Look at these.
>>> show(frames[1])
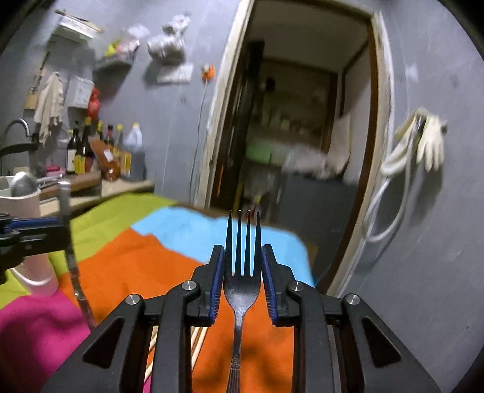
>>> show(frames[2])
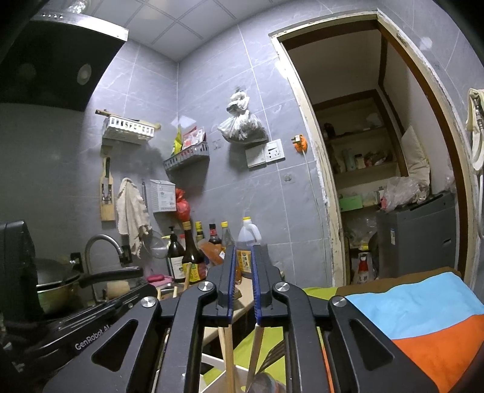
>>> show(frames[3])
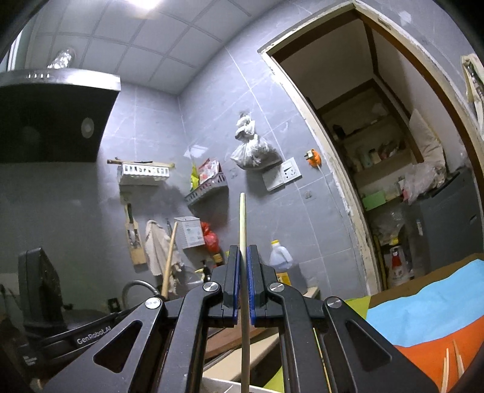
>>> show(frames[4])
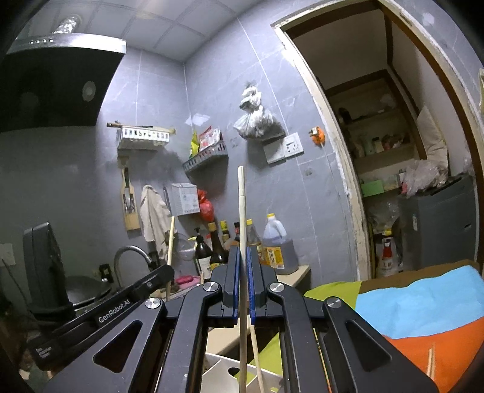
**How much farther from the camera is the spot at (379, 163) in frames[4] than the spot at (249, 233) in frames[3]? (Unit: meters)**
0.573 meters

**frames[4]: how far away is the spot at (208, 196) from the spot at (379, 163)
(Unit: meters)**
1.678 meters

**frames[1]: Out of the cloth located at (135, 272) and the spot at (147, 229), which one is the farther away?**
the spot at (147, 229)

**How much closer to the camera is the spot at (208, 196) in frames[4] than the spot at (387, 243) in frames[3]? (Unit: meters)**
0.281 meters

